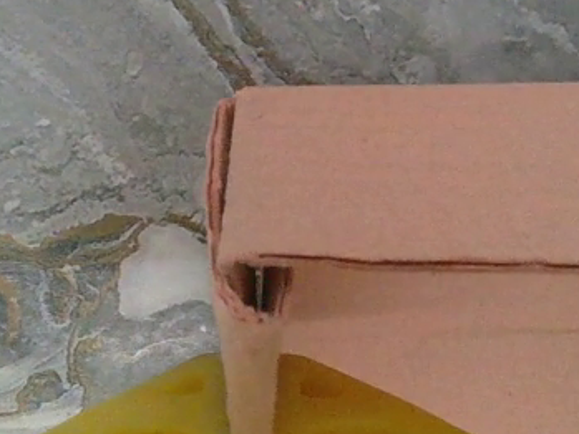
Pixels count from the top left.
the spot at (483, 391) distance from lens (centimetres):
12.7
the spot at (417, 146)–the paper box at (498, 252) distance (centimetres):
1.5
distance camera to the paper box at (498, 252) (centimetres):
6.5
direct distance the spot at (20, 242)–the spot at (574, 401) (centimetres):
10.6
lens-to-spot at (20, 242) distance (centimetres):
10.8
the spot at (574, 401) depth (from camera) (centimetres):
13.0
